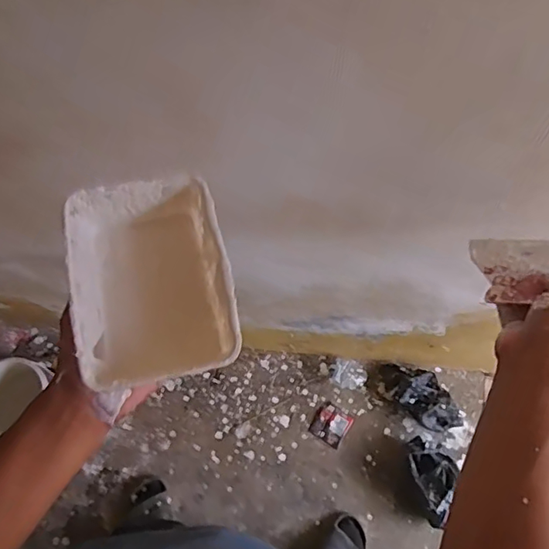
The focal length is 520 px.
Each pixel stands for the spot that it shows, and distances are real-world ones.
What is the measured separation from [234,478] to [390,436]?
0.414m

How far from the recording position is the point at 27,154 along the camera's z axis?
1.008 metres

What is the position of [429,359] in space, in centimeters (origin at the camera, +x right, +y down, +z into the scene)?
(41.6, 22.9, 138.7)

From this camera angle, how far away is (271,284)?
925mm

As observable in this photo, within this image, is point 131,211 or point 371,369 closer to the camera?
point 131,211

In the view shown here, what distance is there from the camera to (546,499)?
380mm

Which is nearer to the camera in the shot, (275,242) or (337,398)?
(275,242)

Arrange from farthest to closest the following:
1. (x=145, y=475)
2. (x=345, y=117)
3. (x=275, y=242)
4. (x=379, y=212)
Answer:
(x=145, y=475)
(x=275, y=242)
(x=379, y=212)
(x=345, y=117)

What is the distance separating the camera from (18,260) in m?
1.211

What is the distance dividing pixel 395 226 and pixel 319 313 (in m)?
0.404

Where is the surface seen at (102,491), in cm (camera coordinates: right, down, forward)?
(-41.9, 52.8, 125.7)

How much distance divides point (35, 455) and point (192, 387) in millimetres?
999

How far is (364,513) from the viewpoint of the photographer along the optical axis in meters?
1.277

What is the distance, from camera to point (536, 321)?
479 mm

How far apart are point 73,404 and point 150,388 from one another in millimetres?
62

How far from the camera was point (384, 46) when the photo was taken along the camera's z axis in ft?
1.300

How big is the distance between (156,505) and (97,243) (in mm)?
982

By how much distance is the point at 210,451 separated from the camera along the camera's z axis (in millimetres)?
1323

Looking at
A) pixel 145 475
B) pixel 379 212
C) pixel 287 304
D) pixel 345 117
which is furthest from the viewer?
pixel 145 475

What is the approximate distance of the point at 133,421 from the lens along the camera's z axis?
1.351 m

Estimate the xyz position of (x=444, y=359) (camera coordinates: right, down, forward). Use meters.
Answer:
(0.455, 0.229, 1.383)

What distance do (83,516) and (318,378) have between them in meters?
0.664
